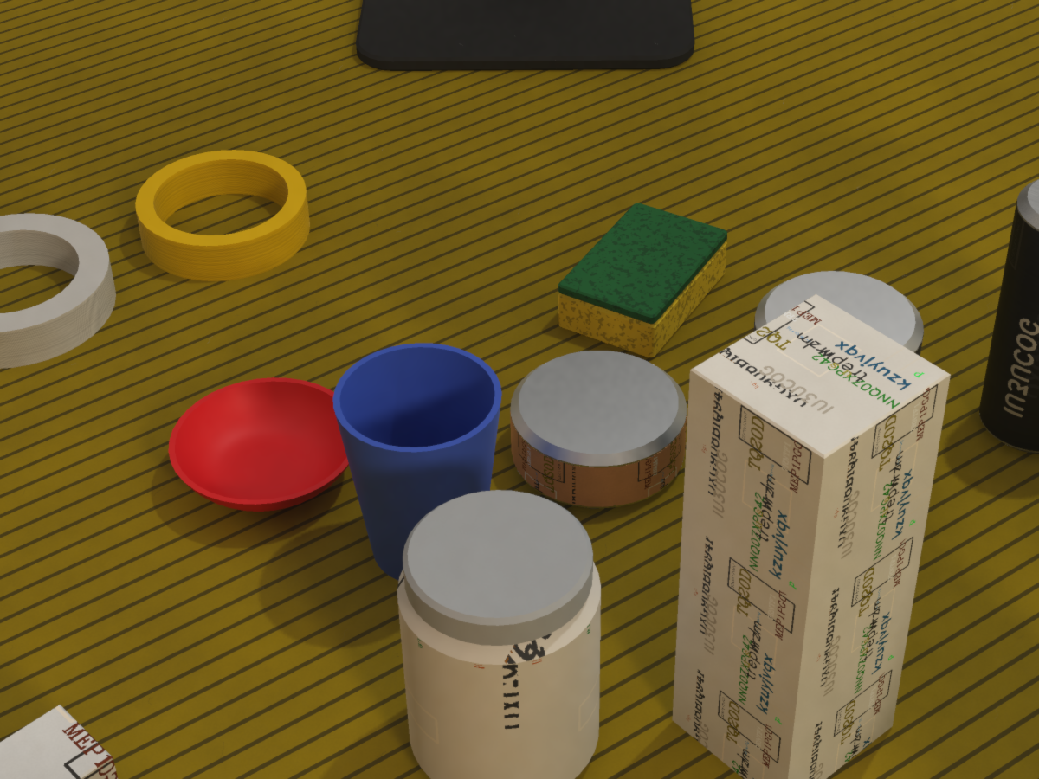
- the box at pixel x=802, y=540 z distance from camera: 672 millimetres
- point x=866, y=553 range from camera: 699 millimetres
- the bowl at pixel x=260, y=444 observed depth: 938 millimetres
